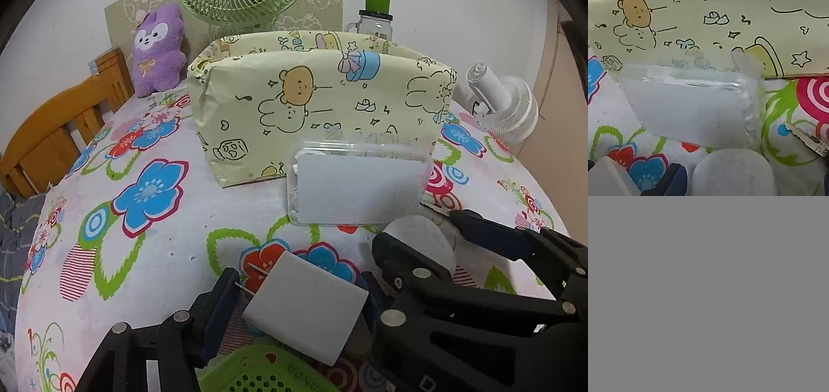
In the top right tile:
depth of the key @ <806, 140>
Measure in mm. No need to be exact. Digits only. -> 133
Depth-wise, the point at <668, 176> or the yellow cartoon fabric box @ <719, 9>: which comes first? -> point at <668, 176>
Please report the distance between the lens and the point at <650, 149>. Measure in mm. No need to be exact. Digits only. -> 161
From the camera, how far is the point at <738, 9>? Measure in mm. No need to be exact. Digits only. -> 128
Guess how far the point at <749, 195> is from the lens. Measure in mm. No need to be exact. Digits only. -> 103
Work out how far the point at <620, 116> is from the camera's viewpoint. Measure in mm. No need to be exact. Digits only. -> 192
Does the point at <748, 81> appear deeper in the image than the point at <807, 120>? -> no
